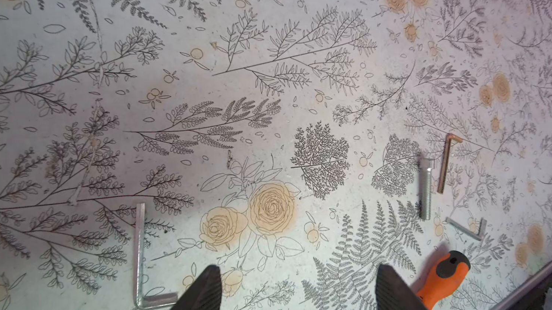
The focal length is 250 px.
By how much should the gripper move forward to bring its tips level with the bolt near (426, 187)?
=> 150 mm
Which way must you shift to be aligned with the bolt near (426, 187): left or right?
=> right
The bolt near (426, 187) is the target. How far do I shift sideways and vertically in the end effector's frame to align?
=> right 136 mm, then down 76 mm
